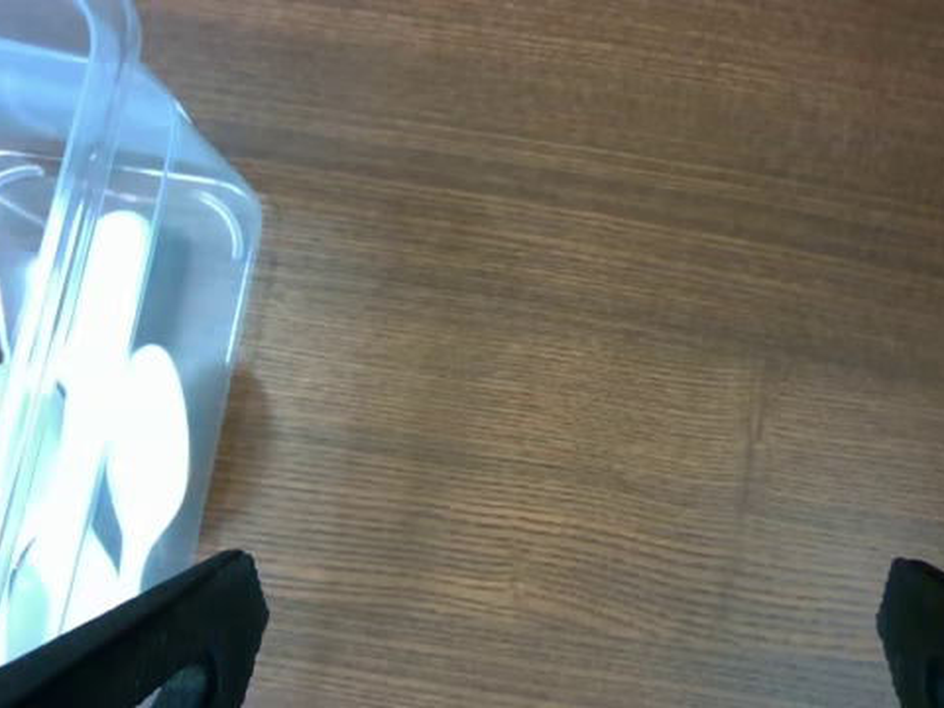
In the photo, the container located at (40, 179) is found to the left of the gripper.
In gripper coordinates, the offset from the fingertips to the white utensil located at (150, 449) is 0.132 meters to the left, 0.039 meters down and 0.095 meters forward.
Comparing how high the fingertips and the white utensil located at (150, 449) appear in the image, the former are lower.
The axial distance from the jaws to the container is 0.159 meters.
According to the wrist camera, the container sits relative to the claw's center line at 0.033 meters up.
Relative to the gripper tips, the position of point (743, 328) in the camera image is higher.
